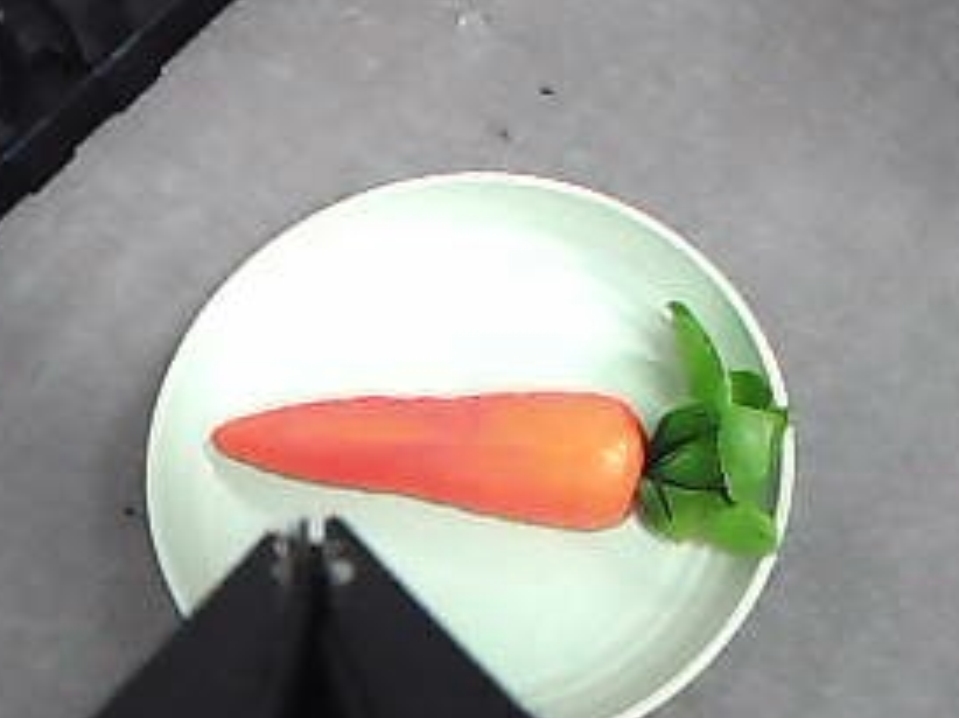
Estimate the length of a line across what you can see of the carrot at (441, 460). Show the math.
Real size ≈ 13.2 cm
Edges: (239, 460), (645, 460)
Apparent size = 645 − 239 = 406 px
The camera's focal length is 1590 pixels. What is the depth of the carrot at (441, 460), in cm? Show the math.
Distance from the camera = focal length × real size ÷ apparent size = 1590 × 13.2 ÷ 406 = 51.7 cm
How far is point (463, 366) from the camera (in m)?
0.528
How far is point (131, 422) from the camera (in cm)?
55.2
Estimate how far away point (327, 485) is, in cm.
51.4
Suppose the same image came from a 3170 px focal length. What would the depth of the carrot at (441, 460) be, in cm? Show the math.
Distance from the camera = focal length × real size ÷ apparent size = 3170 × 13.2 ÷ 406 = 103.1 cm
